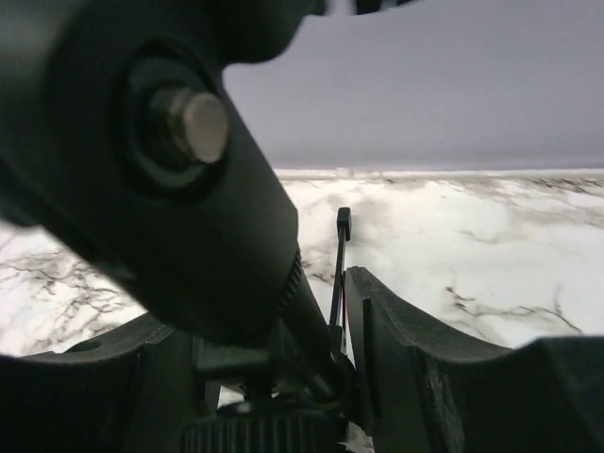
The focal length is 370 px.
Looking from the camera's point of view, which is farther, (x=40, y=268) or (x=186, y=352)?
(x=40, y=268)

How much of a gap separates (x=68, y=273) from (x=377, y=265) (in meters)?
0.218

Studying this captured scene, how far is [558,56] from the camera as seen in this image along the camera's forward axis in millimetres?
186

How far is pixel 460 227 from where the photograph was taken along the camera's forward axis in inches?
8.89

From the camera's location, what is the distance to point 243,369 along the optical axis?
0.077 meters

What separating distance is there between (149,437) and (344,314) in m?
0.142

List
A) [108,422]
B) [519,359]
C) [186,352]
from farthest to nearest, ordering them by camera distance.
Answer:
[186,352]
[108,422]
[519,359]

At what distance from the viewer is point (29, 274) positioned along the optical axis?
10.69 inches

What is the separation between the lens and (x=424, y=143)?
24.6cm

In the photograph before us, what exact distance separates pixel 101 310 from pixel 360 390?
0.645ft

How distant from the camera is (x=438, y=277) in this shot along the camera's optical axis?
0.211 meters

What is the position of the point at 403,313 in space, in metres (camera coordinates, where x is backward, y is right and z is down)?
(-0.093, 0.025, 0.022)

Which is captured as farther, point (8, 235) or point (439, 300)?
point (8, 235)

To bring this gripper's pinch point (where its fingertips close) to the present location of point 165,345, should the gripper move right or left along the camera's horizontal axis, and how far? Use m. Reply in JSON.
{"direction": "left", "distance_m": 0.023}

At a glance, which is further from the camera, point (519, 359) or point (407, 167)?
point (407, 167)

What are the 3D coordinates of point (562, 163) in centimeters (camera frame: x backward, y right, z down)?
(-23.6, 16.6, -4.2)

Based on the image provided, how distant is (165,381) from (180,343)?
10 millimetres

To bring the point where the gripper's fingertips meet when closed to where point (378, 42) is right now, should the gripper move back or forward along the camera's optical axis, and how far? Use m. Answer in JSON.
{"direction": "forward", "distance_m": 0.045}

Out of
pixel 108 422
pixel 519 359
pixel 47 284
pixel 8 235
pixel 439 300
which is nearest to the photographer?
pixel 519 359

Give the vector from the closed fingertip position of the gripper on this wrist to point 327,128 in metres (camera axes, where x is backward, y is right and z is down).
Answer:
(-0.099, 0.022, -0.086)

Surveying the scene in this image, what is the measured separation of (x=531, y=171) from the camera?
238 millimetres

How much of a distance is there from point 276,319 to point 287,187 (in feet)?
0.648

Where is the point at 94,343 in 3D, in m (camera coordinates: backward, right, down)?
(-0.076, -0.044, 0.024)

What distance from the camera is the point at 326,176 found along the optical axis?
0.268 meters

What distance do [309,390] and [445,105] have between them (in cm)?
18.5

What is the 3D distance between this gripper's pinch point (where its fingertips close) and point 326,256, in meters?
0.086

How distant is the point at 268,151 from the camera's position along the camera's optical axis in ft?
0.903
